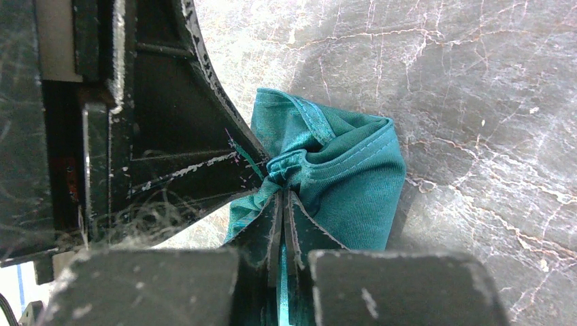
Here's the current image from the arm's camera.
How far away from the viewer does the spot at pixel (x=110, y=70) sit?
It's roughly 6.5 cm from the lens.
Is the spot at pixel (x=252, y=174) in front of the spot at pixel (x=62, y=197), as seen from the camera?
No
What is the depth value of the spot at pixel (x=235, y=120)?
It's roughly 11.0 cm from the lens.
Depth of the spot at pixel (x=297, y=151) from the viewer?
It's about 13.3 cm away.
